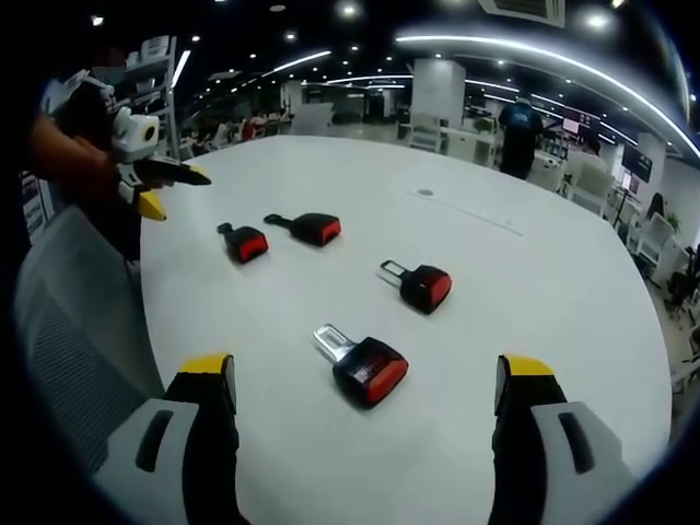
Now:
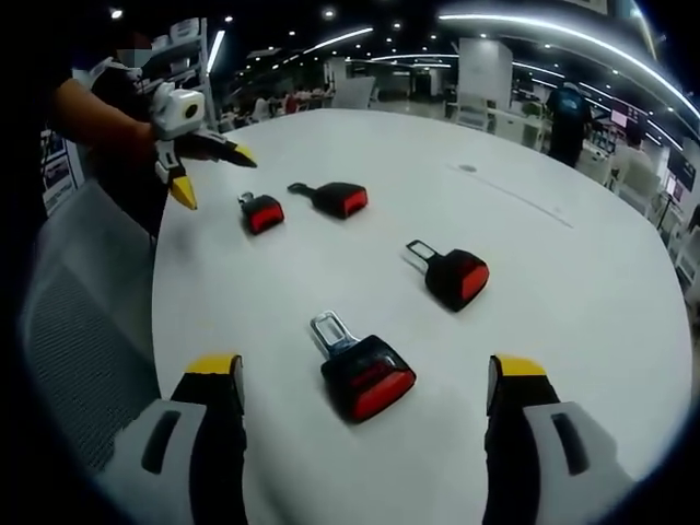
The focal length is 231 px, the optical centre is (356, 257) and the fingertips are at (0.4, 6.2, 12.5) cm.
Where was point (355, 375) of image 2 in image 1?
[361, 369]
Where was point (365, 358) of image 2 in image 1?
[367, 355]
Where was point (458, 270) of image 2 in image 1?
[426, 281]
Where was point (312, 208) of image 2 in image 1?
[290, 237]
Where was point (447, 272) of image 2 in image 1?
[418, 284]
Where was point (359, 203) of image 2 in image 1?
[334, 232]
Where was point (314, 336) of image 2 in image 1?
[318, 345]
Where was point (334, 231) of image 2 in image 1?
[313, 257]
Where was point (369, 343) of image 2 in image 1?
[367, 344]
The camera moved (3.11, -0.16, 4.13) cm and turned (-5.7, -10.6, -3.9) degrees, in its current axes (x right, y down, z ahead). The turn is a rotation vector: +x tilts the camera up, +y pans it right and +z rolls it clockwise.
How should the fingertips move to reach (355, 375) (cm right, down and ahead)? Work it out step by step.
In image 1: (361, 369)
Lens distortion: small
With the camera's turn undone = (361, 369) rotated by (5.7, 10.6, 3.9) degrees = (397, 345)
Parallax in x = 397 - 355 = 42 px
Pixels from centre = 397 - 356 = 41 px
Depth = (focal length * move right - pixels from centre * move ahead) / parallax = (231 * 3.11 - 41 * 4.13) / 42 = (718.41 - 169.33) / 42 = 549.08 / 42 = 13.1 cm
Right of the camera ≈ -0.1 cm
Down from the camera ≈ 7.4 cm
Offset = (right, down, depth) - fingertips = (-0.1, 7.4, 13.1) - (0.4, 6.2, 12.5) = (-0.5, 1.2, 0.6) cm
Would the fingertips close on that exact spot? maybe
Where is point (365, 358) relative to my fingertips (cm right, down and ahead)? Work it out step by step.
In image 1: (367, 355)
Lens distortion: small
With the camera's turn undone = (367, 355) rotated by (5.7, 10.6, 3.9) degrees = (404, 333)
Parallax in x = 404 - 365 = 39 px
Pixels from centre = 404 - 356 = 48 px
Depth = (focal length * move right - pixels from centre * move ahead) / parallax = (231 * 3.11 - 48 * 4.13) / 39 = (718.41 - 198.24) / 39 = 520.17 / 39 = 13.3 cm
Right of the camera ≈ 0.6 cm
Down from the camera ≈ 6.2 cm
Offset = (right, down, depth) - fingertips = (0.6, 6.2, 13.3) - (0.4, 6.2, 12.5) = (0.2, 0.0, 0.8) cm
Would the fingertips close on that exact spot? maybe
